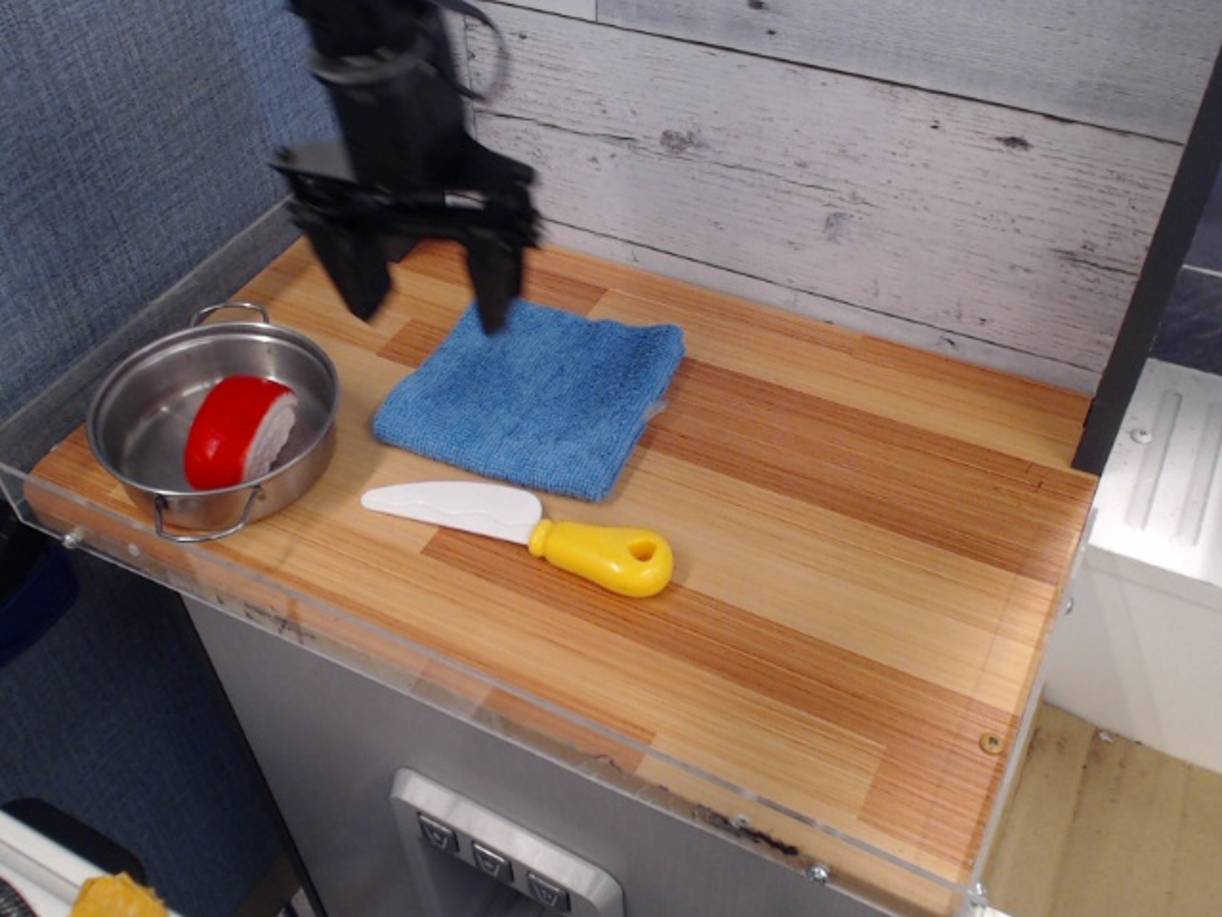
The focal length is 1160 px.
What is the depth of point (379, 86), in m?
0.38
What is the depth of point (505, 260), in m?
0.42
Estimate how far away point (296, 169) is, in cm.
42.6
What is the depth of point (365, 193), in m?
0.45
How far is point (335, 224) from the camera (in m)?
0.43
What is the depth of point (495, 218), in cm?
41.6
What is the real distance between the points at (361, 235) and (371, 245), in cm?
0.9
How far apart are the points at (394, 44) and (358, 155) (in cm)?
4.7
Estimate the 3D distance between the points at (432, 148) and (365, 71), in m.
0.04
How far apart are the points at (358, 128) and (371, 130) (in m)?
0.005
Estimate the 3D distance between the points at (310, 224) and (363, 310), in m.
0.04
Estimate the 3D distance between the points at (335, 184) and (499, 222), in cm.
7.0
